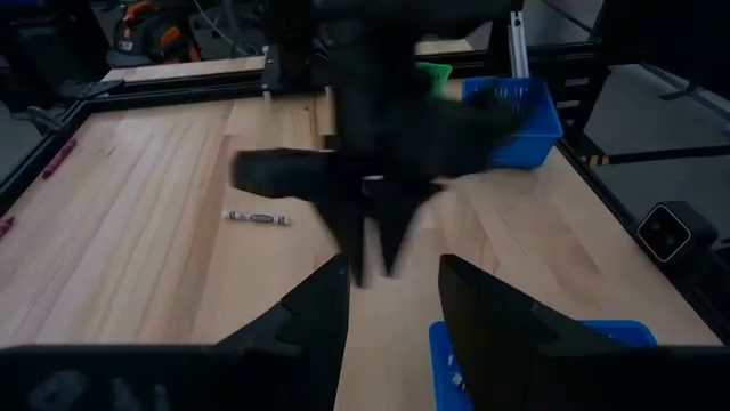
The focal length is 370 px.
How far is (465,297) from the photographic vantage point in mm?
85

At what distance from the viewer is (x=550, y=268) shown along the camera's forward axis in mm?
364

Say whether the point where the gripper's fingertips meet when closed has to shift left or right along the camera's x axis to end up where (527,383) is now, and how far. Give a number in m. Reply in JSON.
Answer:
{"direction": "right", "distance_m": 0.017}

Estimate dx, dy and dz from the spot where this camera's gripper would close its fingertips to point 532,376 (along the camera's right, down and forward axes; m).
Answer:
(0.017, 0.008, -0.049)

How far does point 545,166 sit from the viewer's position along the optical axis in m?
0.481

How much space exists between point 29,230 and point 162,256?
18.5 centimetres

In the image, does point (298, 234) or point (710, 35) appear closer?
point (298, 234)

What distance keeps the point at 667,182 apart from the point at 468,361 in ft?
6.851

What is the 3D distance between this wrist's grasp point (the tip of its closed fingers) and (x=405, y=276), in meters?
0.260

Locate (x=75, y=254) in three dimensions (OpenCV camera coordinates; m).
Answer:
(-0.322, 0.050, 0.403)

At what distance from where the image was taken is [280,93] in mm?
639

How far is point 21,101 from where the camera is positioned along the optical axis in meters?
2.430

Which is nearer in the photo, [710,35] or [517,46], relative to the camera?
[517,46]

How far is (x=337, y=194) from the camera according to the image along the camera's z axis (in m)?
0.198

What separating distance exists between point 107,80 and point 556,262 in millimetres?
797

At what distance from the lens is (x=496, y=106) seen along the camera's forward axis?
7.54 inches

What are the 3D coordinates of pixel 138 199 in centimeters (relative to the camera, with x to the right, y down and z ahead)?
(-29.1, -1.2, 46.7)

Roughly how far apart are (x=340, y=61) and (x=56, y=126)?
1.937 ft

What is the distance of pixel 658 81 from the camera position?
93.15 inches

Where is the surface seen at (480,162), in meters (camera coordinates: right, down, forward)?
(0.060, -0.024, 0.196)

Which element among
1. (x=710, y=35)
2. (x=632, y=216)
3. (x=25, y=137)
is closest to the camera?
(x=632, y=216)

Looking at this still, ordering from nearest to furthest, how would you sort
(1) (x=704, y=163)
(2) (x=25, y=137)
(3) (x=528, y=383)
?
(3) (x=528, y=383) < (1) (x=704, y=163) < (2) (x=25, y=137)

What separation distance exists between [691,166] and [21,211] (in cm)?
237.2

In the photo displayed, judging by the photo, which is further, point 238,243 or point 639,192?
point 639,192

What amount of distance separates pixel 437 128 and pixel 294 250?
9.81 inches

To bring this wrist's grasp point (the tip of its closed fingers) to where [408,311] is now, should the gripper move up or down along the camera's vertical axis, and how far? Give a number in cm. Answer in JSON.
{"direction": "down", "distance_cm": 7.4}

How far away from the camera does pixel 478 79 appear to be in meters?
0.540
